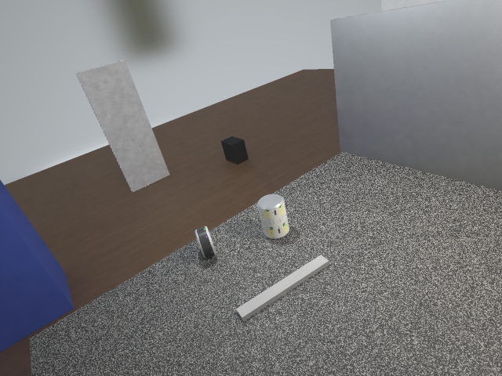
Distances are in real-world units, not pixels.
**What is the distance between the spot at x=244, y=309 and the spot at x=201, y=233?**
0.24 meters

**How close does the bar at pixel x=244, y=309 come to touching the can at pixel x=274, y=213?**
0.13 meters

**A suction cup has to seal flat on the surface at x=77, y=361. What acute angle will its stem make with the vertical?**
0 deg

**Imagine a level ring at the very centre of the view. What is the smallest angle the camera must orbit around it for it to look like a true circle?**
61 deg

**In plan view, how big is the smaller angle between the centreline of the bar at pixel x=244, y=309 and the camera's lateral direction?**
31 deg

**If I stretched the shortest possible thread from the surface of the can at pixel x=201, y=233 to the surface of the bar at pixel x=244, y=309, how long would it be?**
0.19 meters

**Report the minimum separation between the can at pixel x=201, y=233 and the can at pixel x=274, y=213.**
0.15 meters

